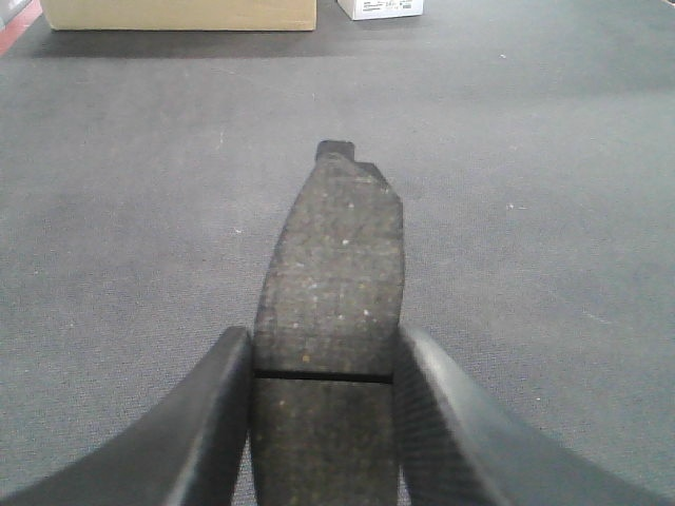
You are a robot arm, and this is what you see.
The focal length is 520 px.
Would you say the spot at pixel [182, 237] sits under 900 mm away from the camera? (Y/N)
Y

The spot at pixel [642, 153] nearer to the lens than the spot at pixel [540, 334]? (Y/N)
N

Give me the depth of the spot at pixel [240, 97]. Give it in mm.
713 mm

Tell me the distance between the spot at pixel [655, 265] and the spot at pixel [642, 153]. Give it in mm.
206 mm

The spot at pixel [655, 265] further away than the spot at pixel [262, 81]? (Y/N)
N

i need the depth for the spot at pixel [605, 212]
Give it in mm.
525 mm

